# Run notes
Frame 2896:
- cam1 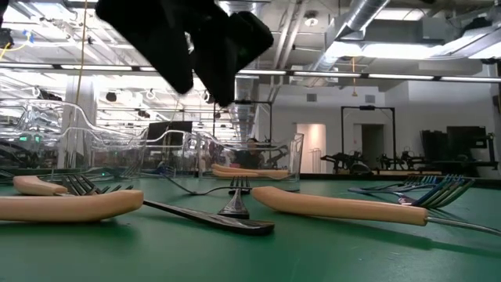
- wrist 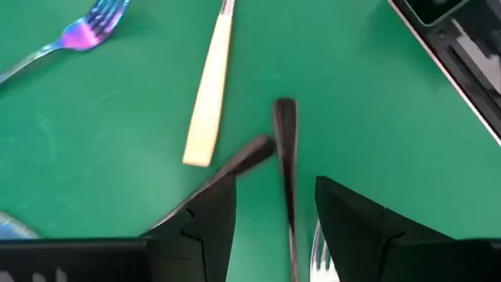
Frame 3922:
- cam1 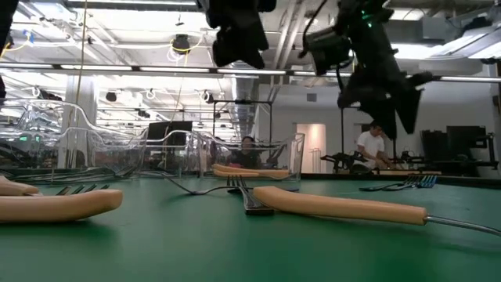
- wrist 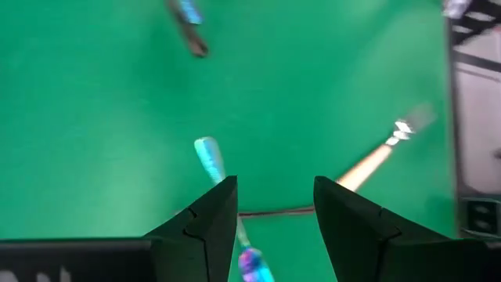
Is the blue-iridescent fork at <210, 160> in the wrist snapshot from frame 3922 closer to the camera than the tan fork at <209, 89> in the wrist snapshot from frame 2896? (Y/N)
N

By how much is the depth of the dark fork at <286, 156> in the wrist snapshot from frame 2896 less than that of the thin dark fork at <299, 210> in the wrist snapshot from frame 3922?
10 cm

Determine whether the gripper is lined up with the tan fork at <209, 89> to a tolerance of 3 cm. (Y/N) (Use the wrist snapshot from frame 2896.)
N

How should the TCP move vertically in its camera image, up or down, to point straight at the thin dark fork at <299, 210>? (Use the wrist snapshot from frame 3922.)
down

